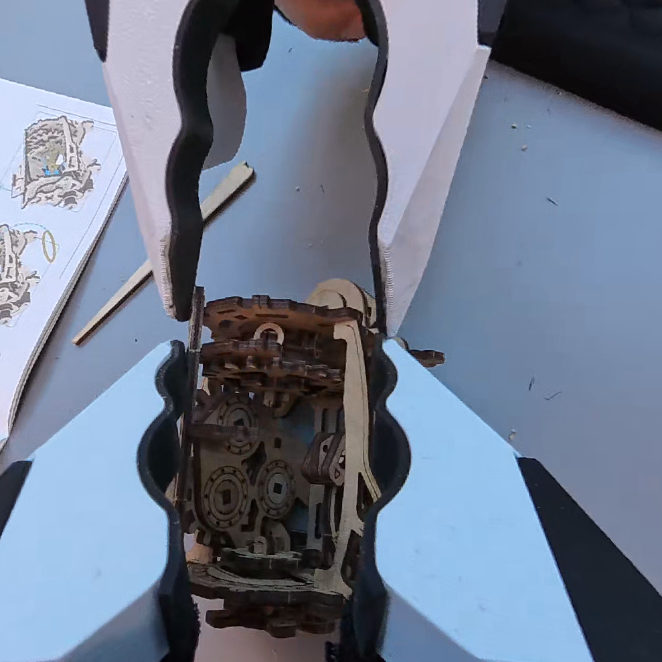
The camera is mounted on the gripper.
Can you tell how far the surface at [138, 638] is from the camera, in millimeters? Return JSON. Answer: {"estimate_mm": 63}
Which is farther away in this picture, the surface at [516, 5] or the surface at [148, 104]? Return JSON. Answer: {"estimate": "surface at [516, 5]"}
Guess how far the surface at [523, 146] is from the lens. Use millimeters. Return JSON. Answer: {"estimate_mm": 230}
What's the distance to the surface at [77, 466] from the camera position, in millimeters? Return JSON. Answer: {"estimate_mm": 85}
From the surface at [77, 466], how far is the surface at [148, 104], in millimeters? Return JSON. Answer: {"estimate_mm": 90}
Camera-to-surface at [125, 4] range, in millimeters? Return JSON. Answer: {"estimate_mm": 131}
